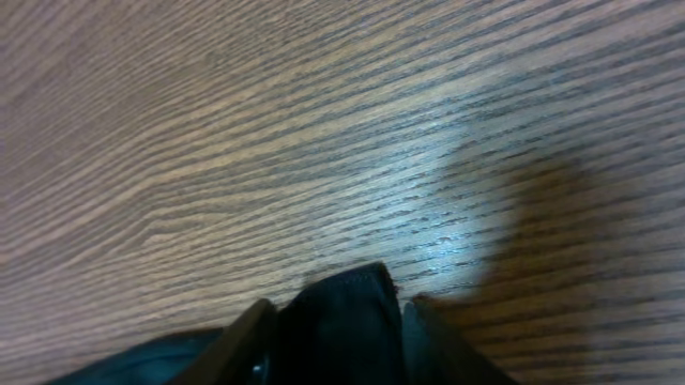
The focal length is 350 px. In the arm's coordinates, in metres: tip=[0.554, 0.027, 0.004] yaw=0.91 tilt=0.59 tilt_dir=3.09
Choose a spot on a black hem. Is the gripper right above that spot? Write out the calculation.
Black hem: at (343, 342)
Spot straight below the gripper: (352, 307)
Error right in the picture ≈ -0.003 m
Error up in the picture ≈ -0.011 m
Picture right, in the arm's axes = (cos(yaw), sin(yaw)) = (cos(0.91), sin(0.91)) = (0.614, 0.790)
Picture up, in the arm's axes = (-sin(yaw), cos(yaw)) = (-0.790, 0.614)
Move = error right * picture right + error up * picture up = -0.003 * (0.614, 0.790) + (-0.011) * (-0.790, 0.614) = (0.007, -0.009) m
New position = tip + move = (0.554, 0.027) + (0.007, -0.009) = (0.561, 0.018) m
Distance to move = sqrt(0.007^2 + (-0.009)^2) = 0.011 m
Lined up (within 0.02 m)? 0.011 < 0.02, so yes
